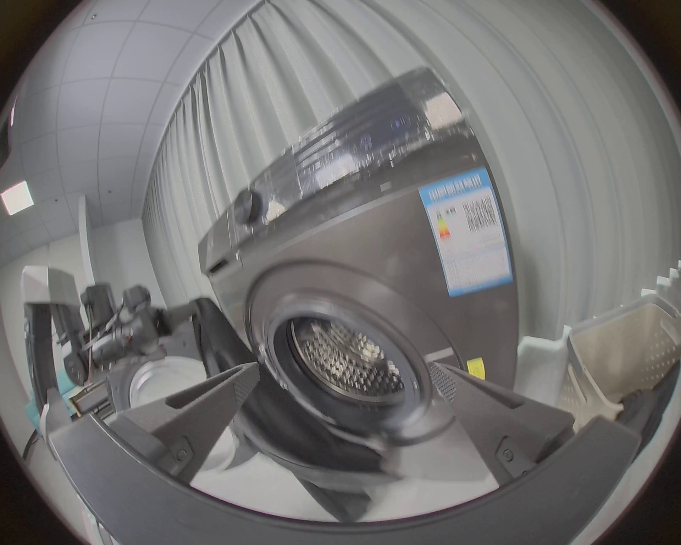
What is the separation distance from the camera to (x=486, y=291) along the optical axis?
15.4 centimetres

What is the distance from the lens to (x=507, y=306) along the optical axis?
146mm

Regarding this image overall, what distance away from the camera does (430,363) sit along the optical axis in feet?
0.705

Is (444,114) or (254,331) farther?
(254,331)

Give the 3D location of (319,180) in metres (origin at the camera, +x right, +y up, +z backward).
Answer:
(-0.024, 0.102, -0.192)

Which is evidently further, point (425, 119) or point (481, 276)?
point (481, 276)

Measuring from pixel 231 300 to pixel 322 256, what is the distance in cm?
30.5

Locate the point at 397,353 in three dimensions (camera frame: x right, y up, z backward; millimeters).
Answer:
(76, -111, -231)

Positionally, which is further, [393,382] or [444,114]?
[393,382]

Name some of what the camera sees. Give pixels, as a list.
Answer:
- drum (347, 365)

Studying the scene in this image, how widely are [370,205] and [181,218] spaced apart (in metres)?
2.149

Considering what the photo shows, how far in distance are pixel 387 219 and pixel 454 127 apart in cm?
10.8

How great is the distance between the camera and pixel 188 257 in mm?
1561

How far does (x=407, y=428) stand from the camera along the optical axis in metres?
0.268

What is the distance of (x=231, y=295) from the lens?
38.7cm

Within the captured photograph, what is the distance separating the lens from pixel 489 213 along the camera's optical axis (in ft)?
0.438

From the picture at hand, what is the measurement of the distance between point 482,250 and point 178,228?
2400 mm

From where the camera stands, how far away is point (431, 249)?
16.9cm
